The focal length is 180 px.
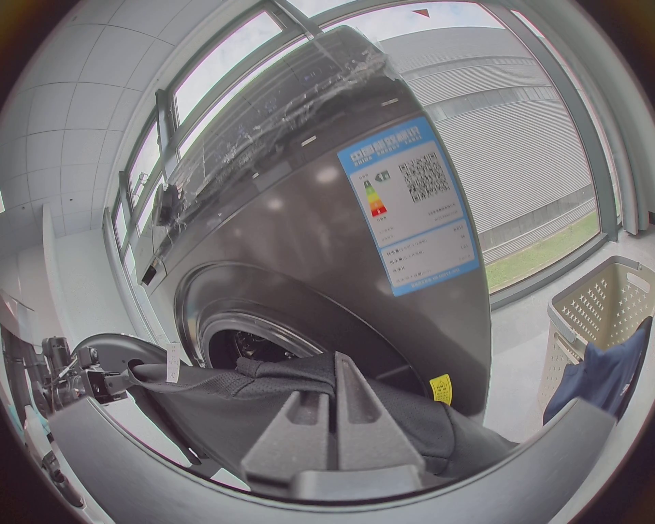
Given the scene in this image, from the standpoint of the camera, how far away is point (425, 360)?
0.439ft

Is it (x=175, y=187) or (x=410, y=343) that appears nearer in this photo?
(x=410, y=343)

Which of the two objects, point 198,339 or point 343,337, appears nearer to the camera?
point 343,337

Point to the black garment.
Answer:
[287,373]

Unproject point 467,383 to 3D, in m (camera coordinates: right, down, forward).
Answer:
(0.139, 0.122, 0.125)

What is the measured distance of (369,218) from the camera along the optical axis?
4.73 inches

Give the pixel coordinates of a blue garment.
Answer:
[601, 378]

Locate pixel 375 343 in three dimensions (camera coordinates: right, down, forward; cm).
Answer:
(4.3, 7.4, 15.0)

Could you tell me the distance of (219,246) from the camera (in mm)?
173

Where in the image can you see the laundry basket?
(601, 306)

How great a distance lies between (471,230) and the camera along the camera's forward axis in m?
0.10

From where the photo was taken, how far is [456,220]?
10.2 cm

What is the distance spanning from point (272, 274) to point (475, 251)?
0.552 feet

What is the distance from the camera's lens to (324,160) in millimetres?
118

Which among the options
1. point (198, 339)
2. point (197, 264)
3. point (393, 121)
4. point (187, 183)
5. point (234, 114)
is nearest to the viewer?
point (393, 121)

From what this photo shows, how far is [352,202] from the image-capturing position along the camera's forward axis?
0.397 feet

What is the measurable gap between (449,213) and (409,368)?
0.14 metres

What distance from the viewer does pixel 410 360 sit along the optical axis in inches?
5.46

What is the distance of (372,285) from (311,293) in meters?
0.06

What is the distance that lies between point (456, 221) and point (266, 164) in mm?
150
